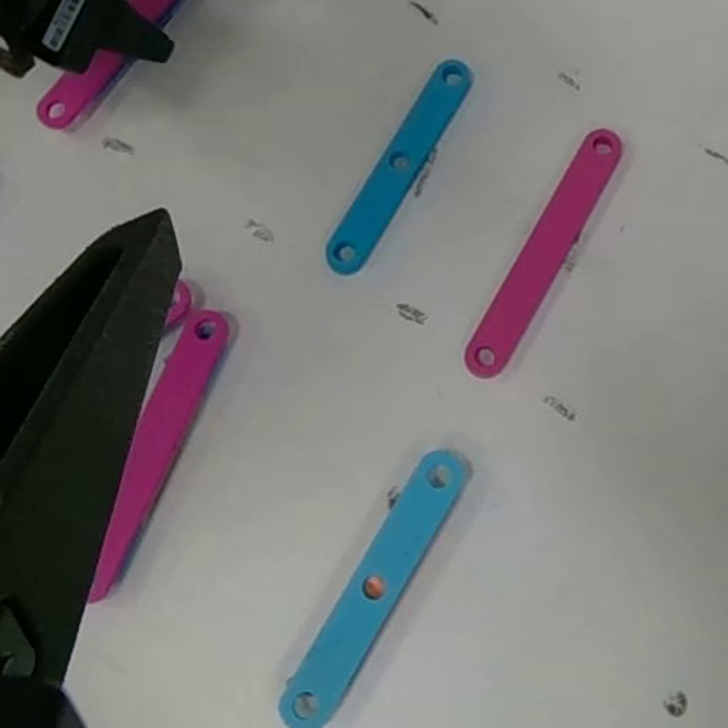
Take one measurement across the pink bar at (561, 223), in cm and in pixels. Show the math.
Real size ≈ 13.0 cm
Opposite edges: (475, 374), (613, 132)
Size in the image = √((613 − 475)² + (374 − 132)²) = 279 px
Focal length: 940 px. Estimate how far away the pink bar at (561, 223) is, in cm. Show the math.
Distance from the camera = focal length × real size / size in the image = 940 × 13.0 / 279 = 43.8 cm
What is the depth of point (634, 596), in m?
0.37
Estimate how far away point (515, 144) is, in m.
0.44
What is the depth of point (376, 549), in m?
0.37
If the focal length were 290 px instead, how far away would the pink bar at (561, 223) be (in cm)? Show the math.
Distance from the camera = focal length × real size / size in the image = 290 × 13.0 / 279 = 13.5 cm
